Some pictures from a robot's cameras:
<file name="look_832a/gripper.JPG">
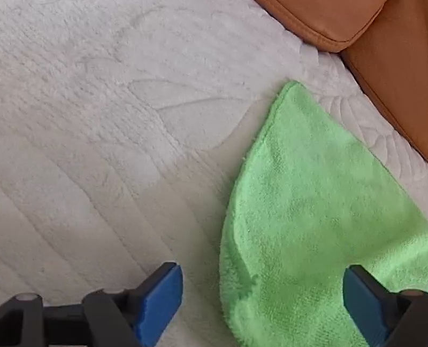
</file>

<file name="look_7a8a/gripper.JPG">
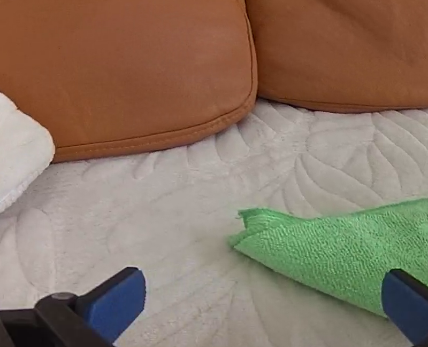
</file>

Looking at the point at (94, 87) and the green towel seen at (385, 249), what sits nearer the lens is the green towel seen at (385, 249).
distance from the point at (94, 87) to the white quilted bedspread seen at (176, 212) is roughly 13 cm
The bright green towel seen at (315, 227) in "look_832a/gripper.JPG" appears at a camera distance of 23 cm.
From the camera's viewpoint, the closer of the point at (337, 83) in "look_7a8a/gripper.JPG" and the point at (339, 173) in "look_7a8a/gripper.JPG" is the point at (339, 173) in "look_7a8a/gripper.JPG".
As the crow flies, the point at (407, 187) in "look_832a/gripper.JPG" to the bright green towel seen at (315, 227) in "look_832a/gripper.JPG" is 20 cm.
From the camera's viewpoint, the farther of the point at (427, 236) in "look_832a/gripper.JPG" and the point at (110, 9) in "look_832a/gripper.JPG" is the point at (427, 236) in "look_832a/gripper.JPG".
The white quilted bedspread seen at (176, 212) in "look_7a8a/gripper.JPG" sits 27 cm from the camera.
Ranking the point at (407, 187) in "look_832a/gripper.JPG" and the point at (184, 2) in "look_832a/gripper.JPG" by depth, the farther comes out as the point at (407, 187) in "look_832a/gripper.JPG".
